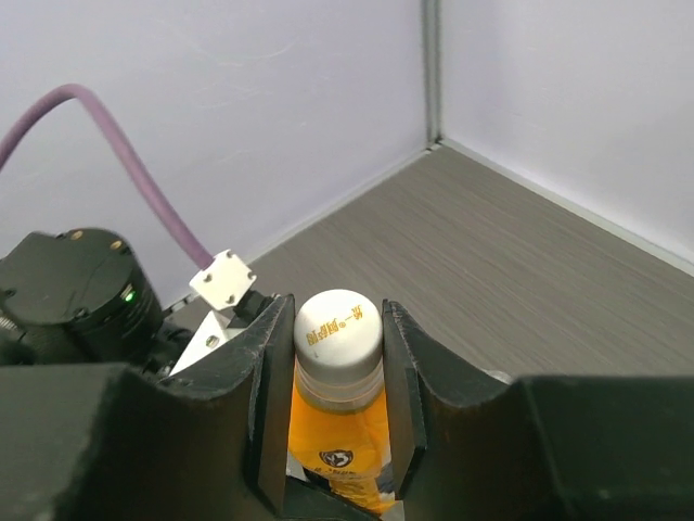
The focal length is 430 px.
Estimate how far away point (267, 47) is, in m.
0.65
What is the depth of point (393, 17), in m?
0.75
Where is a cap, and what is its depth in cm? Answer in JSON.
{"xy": [338, 326], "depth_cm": 13.1}
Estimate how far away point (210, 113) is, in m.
0.66
